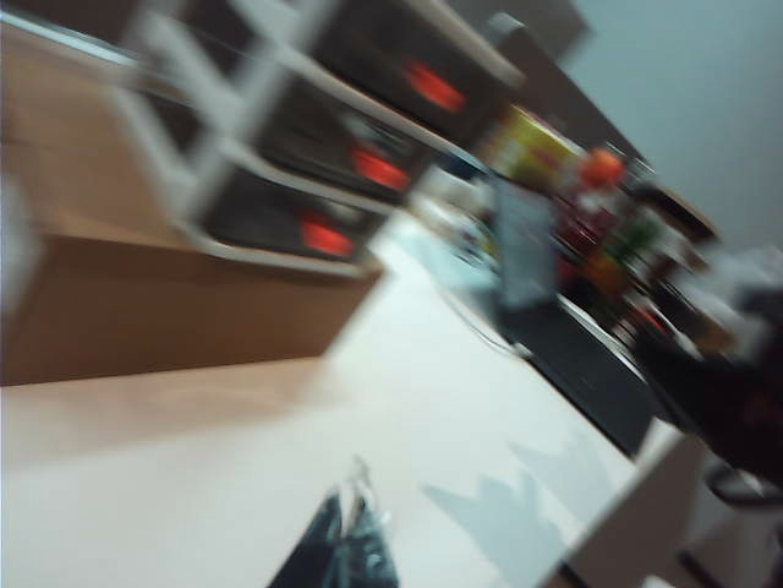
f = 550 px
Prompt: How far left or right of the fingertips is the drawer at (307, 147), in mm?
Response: left 40

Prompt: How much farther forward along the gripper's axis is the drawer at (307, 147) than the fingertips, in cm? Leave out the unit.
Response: 21.5

